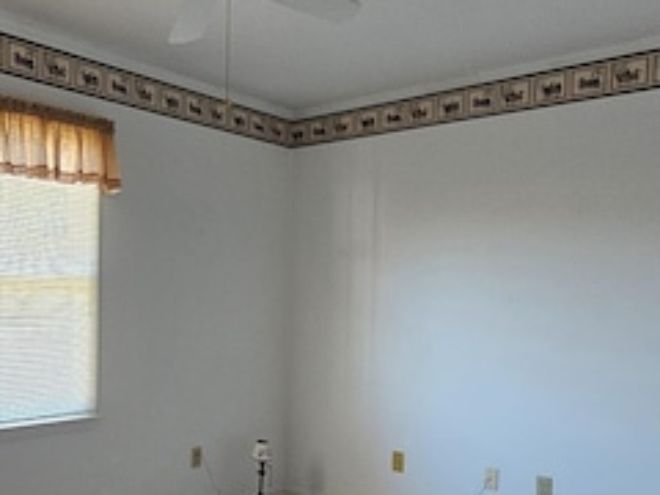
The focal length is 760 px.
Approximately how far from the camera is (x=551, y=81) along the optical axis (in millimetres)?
3972

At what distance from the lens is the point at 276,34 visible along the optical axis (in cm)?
359

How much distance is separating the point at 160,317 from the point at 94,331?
1.43 ft

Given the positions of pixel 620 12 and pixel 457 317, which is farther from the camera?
pixel 457 317

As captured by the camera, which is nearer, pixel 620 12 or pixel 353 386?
pixel 620 12

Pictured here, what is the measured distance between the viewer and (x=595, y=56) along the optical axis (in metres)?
3.85

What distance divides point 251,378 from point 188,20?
2445 mm

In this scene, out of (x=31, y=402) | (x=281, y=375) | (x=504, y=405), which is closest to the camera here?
(x=31, y=402)

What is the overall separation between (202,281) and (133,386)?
729mm

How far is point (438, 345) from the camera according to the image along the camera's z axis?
4.19 metres

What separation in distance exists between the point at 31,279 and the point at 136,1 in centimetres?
128

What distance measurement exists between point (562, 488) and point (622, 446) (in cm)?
35

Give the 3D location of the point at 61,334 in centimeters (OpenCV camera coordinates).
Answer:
(-128, 41, 348)

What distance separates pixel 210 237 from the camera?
427 cm

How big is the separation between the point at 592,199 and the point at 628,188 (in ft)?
0.52

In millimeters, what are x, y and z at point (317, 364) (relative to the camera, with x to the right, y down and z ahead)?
(-93, 734, 4676)

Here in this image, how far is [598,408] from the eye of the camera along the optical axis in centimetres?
369

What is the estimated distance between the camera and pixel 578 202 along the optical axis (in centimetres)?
385

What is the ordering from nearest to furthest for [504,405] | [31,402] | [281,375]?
1. [31,402]
2. [504,405]
3. [281,375]

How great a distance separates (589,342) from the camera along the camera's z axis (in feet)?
12.3

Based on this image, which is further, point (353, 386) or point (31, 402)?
point (353, 386)

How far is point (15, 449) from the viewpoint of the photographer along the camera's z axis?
3.23 meters

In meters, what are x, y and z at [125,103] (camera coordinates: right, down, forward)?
(-1.04, -0.71, 3.84)
